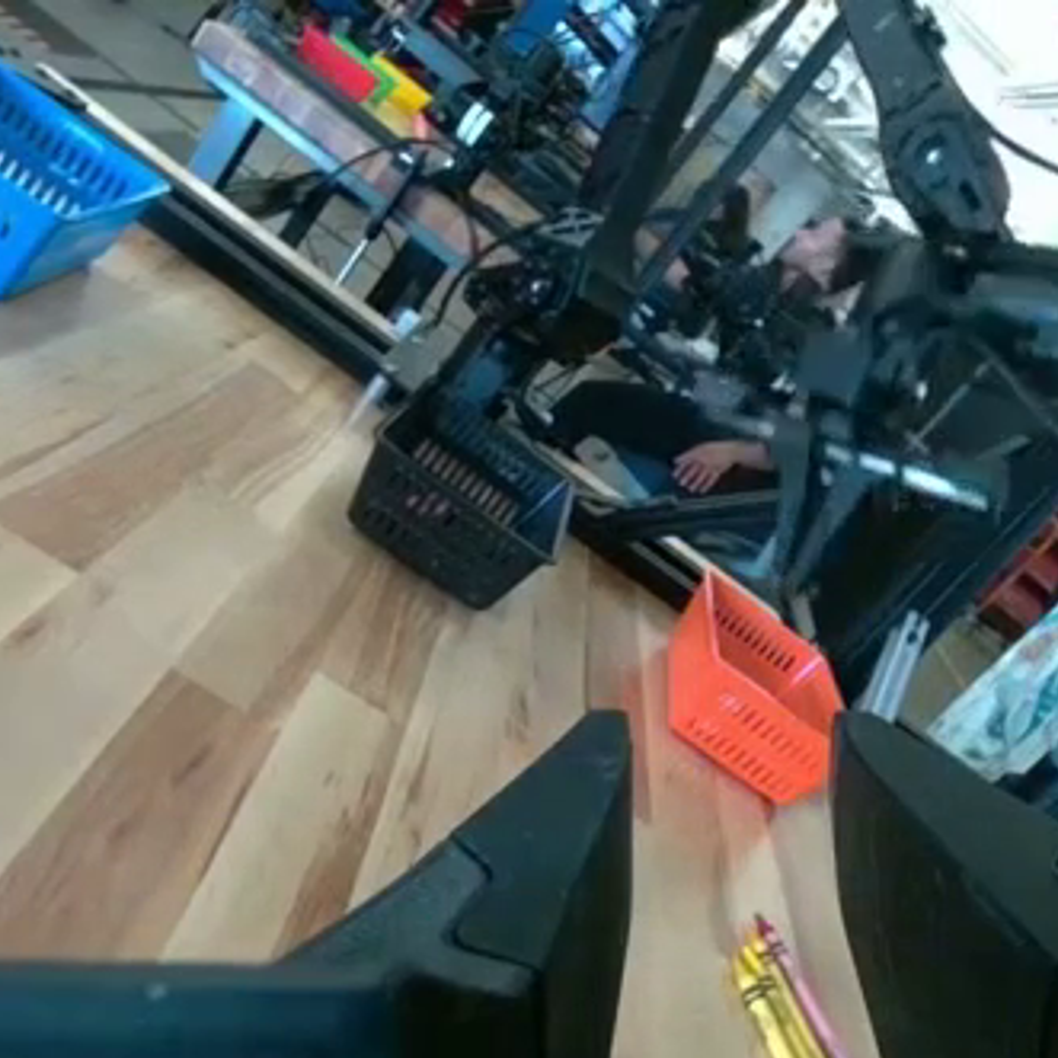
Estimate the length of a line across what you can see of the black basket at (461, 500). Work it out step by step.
Actual size ≈ 10.6 cm
Edges: (375, 444), (550, 561)
Size in the image = √((550 − 375)² + (561 − 444)²) = 211 px
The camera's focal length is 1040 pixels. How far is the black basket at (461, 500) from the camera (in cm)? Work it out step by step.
Depth = focal length × actual size / size in the image = 1040 × 10.6 / 211 = 52.2 cm
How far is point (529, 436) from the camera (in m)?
0.784
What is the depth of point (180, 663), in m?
0.369
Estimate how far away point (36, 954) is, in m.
0.252
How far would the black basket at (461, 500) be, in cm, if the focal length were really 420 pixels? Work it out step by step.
Depth = focal length × actual size / size in the image = 420 × 10.6 / 211 = 21.1 cm
